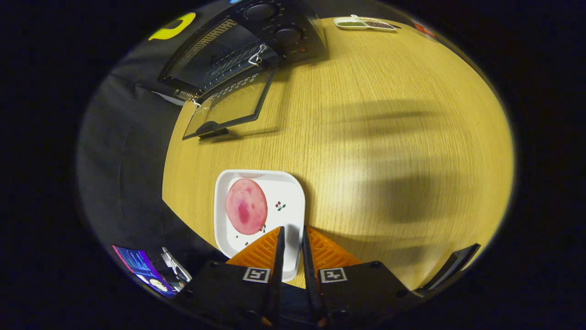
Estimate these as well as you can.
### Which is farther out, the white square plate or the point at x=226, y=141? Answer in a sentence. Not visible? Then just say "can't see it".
That would be the point at x=226, y=141.

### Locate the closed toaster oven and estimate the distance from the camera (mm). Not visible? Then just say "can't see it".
can't see it

